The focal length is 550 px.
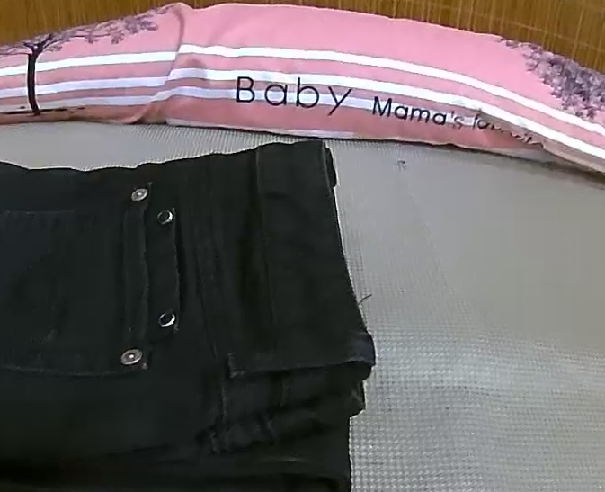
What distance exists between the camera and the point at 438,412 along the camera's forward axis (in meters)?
0.26

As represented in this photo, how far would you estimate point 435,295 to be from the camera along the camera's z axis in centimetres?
32.8

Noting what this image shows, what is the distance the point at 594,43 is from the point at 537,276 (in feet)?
1.33

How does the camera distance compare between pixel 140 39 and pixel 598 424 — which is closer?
pixel 598 424

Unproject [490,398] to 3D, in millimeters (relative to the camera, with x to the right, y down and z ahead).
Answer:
(98, 73, 266)

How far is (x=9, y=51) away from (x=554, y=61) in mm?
543

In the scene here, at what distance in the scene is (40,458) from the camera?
18.1 cm

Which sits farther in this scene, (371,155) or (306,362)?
(371,155)

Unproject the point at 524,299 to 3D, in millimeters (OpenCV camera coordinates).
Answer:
(143, 28, 336)

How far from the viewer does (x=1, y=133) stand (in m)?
0.47

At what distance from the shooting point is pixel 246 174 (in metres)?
0.29

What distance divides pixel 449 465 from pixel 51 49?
477 millimetres

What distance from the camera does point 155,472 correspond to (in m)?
0.19

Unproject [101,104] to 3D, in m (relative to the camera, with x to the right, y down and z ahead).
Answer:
(-0.176, -0.135, 0.472)

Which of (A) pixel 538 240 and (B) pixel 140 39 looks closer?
(A) pixel 538 240

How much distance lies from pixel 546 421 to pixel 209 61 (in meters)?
0.37

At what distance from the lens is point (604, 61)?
0.59m

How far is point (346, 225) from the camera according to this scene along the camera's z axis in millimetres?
379

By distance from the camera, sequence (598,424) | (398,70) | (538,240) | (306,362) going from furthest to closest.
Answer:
(398,70)
(538,240)
(598,424)
(306,362)

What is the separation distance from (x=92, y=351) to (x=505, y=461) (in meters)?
0.20

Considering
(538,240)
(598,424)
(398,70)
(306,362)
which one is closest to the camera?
(306,362)

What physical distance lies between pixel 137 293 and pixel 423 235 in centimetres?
20.9

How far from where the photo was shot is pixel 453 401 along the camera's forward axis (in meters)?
0.26
